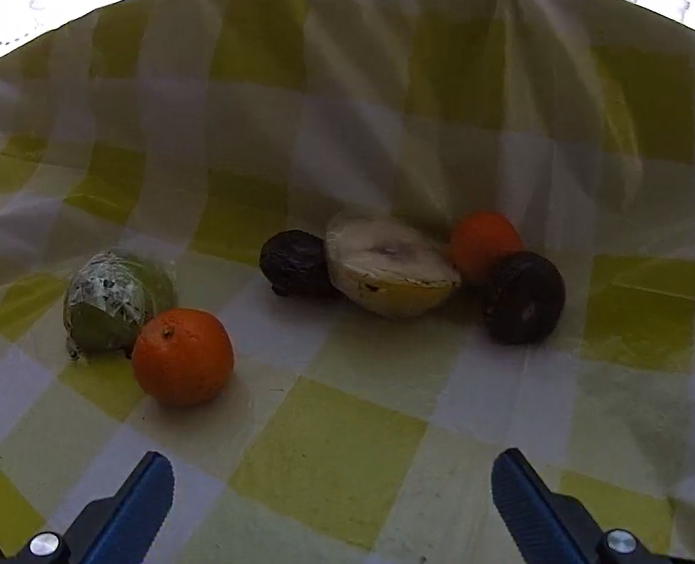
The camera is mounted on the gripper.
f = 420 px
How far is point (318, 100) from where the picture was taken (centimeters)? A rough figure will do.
It's 21 centimeters away.

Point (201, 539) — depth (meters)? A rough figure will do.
About 0.12 meters.

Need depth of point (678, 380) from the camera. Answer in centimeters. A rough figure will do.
Roughly 14 centimeters.

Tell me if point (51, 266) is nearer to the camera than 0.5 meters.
yes

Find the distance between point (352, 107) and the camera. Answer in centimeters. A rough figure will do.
I'd say 21 centimeters.

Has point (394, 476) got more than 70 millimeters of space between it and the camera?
yes

